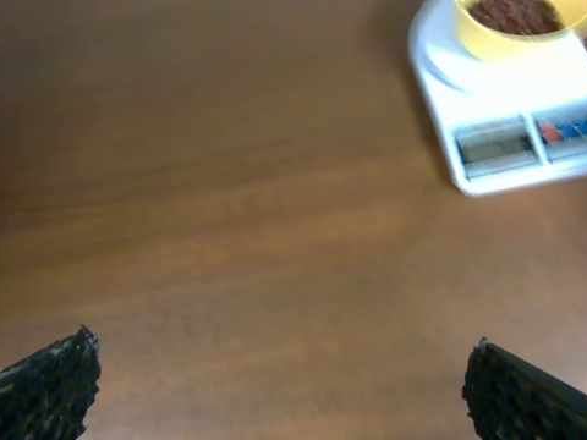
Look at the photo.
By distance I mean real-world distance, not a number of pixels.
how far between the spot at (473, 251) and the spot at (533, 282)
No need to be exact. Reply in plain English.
Around 0.05 m, point to point.
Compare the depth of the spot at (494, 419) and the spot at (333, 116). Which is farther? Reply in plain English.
I'd go with the spot at (333, 116).
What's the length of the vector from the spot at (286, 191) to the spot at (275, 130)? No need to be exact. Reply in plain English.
That's roughly 0.07 m.
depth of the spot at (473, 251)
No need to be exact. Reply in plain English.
Its depth is about 0.35 m.
